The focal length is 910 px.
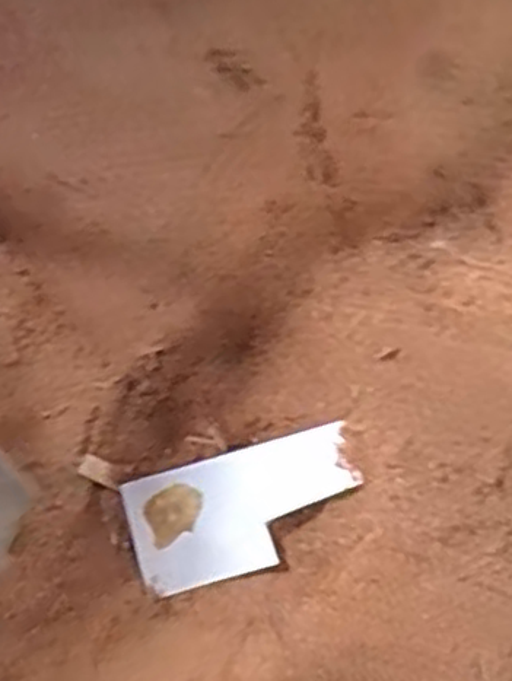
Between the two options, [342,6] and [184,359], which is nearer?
[184,359]

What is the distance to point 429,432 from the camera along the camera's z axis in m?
1.391

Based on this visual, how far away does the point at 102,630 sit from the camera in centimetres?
139.6

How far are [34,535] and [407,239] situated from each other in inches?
32.03

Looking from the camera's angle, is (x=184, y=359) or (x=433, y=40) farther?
(x=433, y=40)

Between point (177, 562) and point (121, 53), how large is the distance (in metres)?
1.051

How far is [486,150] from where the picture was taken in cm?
179.7

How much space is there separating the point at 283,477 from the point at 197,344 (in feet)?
0.901

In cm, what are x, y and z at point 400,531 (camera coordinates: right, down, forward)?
(22.2, 29.4, 140.9)

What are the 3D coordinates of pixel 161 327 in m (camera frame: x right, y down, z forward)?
(-0.168, -0.024, 1.602)

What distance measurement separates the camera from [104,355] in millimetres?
1576

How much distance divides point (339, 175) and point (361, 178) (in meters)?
0.046

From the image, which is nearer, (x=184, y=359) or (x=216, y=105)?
(x=184, y=359)

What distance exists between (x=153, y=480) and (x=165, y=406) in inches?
5.00

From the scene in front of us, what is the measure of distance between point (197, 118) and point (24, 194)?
0.382 meters

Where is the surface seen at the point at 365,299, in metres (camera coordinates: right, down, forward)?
(0.176, -0.067, 1.479)

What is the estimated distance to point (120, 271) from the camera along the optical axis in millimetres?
1661

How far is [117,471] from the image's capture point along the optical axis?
146.9 cm

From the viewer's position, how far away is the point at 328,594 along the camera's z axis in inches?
56.03

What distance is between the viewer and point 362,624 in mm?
1401

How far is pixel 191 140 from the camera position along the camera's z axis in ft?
5.916
